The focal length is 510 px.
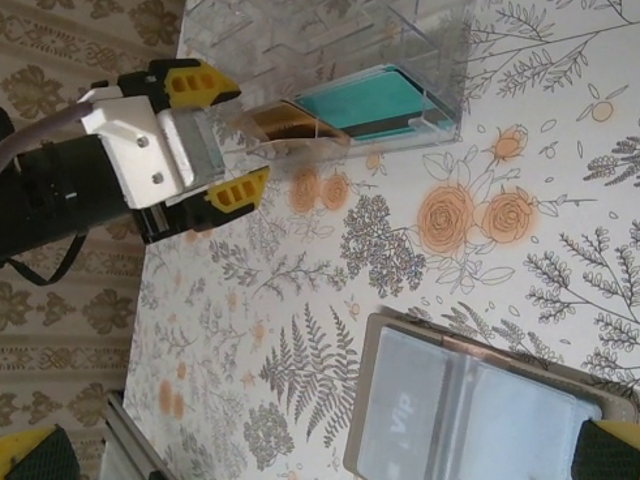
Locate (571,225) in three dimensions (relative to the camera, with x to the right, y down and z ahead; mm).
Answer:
(118, -7, 237)

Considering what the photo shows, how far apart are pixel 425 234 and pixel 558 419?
12.7 centimetres

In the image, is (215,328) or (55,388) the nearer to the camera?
(215,328)

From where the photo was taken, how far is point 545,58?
258 mm

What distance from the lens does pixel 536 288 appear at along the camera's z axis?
246mm

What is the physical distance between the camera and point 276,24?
355 mm

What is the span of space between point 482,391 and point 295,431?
7.10 inches

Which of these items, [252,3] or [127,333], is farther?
[127,333]

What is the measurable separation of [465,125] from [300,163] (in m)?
0.164

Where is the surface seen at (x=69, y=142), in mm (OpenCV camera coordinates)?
(-149, -58, 303)

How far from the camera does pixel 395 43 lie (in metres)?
0.346

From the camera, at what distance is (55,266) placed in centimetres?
69.1

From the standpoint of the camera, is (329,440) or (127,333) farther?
(127,333)

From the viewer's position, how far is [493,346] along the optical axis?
26.1 cm

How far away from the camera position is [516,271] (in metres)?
0.256

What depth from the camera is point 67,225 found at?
0.980ft

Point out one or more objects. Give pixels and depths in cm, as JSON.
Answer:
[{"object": "grey card", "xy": [402, 418], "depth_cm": 29.1}, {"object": "card holder", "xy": [512, 465], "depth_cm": 23.4}]

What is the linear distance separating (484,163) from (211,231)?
1.091 feet
